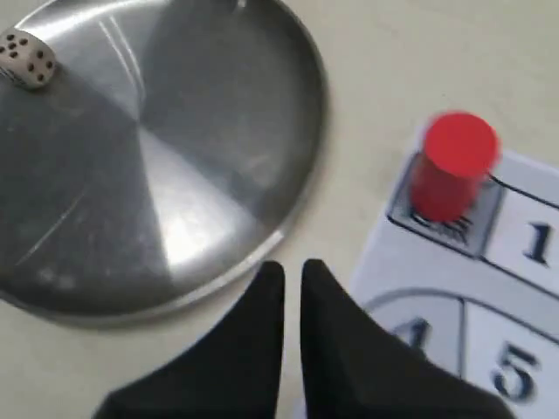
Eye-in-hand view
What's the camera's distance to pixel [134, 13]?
13.2 in
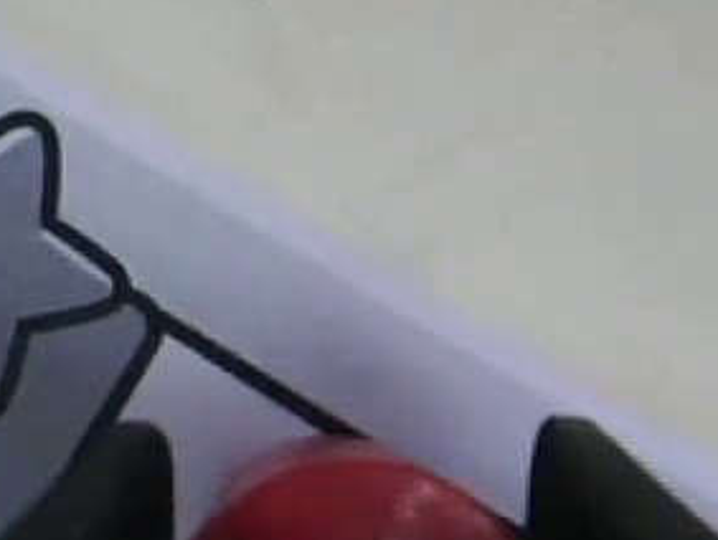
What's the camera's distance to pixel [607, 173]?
6.5 in
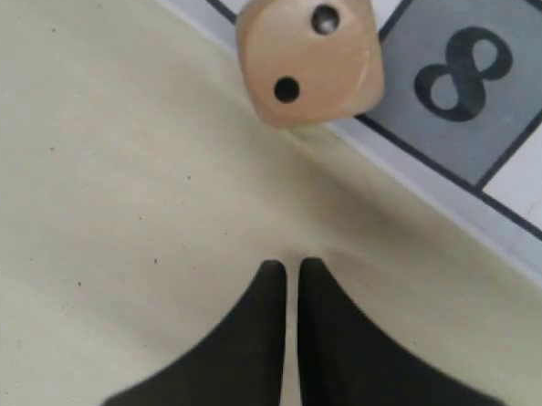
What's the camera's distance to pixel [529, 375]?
5.5 in
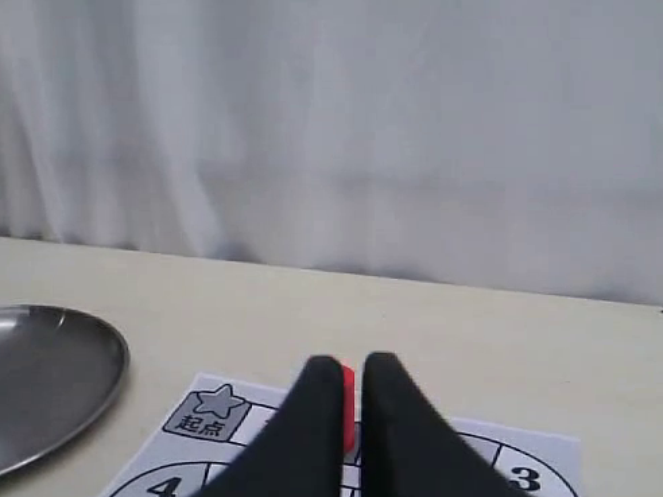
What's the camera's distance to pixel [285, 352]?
23.1 in
